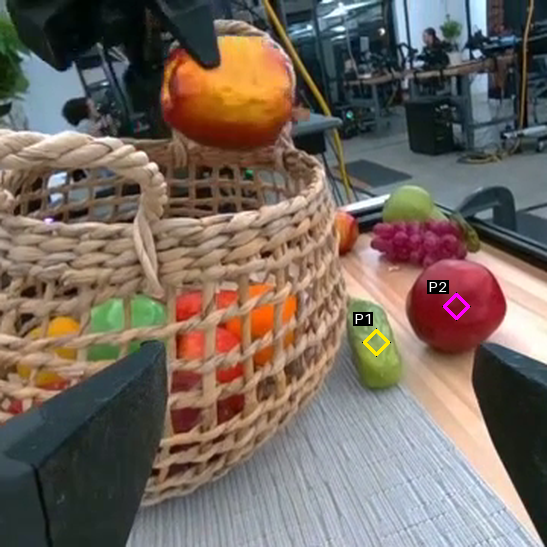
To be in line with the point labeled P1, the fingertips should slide 64 mm right.
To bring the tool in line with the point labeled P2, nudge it right.
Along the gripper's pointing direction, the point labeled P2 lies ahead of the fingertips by 272 mm.
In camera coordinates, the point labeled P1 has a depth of 404 mm.
